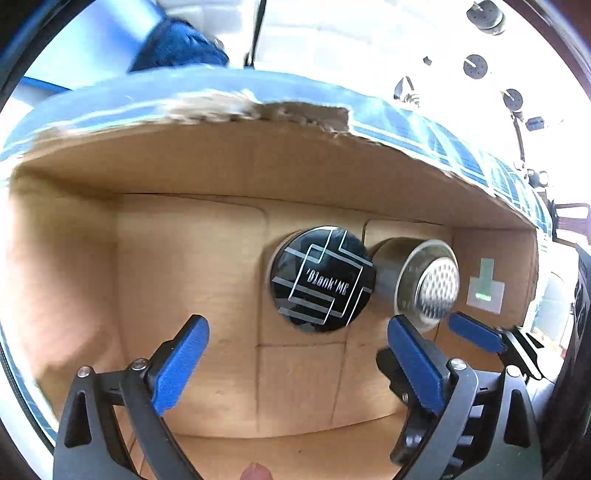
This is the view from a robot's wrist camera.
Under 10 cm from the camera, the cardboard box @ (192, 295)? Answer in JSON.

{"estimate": false}

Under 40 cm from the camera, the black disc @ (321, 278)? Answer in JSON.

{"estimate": true}

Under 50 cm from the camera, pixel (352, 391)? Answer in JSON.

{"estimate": true}

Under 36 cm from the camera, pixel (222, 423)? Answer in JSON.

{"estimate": true}

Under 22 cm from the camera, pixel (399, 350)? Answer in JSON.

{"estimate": true}

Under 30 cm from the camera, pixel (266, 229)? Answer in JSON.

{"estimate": true}

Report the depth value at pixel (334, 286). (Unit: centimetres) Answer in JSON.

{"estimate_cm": 15.6}

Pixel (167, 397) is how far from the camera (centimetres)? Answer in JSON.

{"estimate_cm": 6.3}

